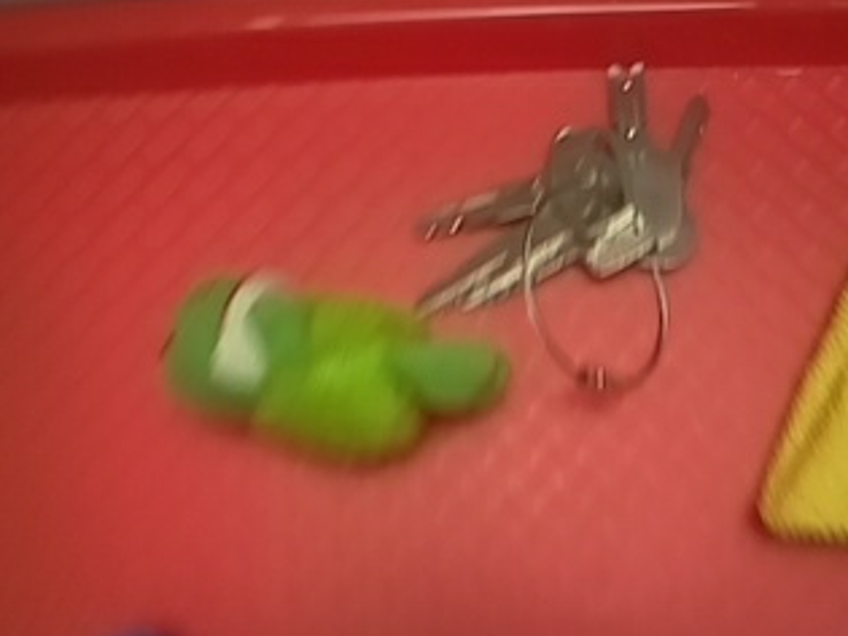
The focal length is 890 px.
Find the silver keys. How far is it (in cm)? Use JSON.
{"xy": [577, 219], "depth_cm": 23.4}
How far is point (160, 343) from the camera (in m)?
0.233
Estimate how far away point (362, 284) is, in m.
0.235
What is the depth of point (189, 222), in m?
0.237
